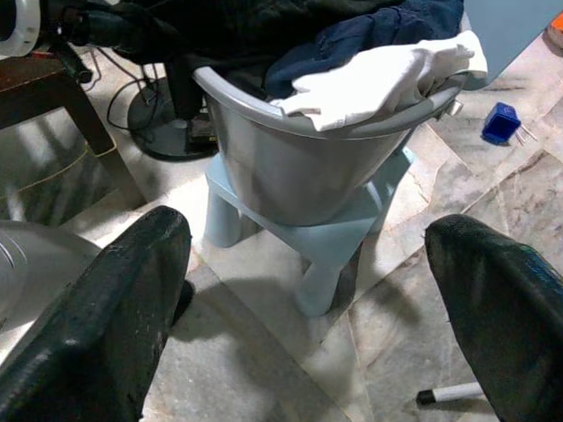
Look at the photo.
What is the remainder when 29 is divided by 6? Five
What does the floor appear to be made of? The floor appears to be made of stone or ceramic tiles.
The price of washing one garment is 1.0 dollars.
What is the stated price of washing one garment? 1.0 dollars
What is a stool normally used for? A stool is normally used for sitting on.
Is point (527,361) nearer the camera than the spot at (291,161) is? Yes.
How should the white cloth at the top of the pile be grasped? Gently pinch a loose fold
